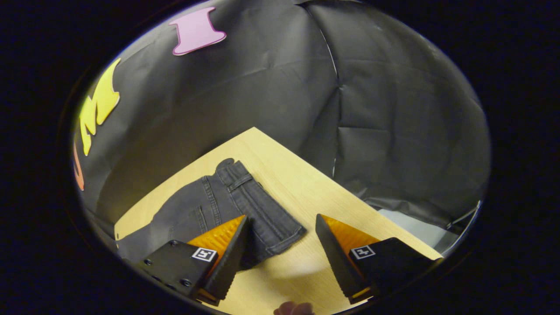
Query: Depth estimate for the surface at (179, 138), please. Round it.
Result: 0.37 m
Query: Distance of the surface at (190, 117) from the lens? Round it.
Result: 0.36 m
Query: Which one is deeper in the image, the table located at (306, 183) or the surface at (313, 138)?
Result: The surface at (313, 138)
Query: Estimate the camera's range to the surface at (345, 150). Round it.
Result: 0.70 m
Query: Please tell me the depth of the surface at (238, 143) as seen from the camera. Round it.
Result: 0.40 m
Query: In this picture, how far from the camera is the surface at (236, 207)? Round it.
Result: 0.20 m
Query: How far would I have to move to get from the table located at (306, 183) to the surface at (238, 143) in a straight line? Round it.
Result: 0.27 m
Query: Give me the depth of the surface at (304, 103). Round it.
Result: 0.50 m
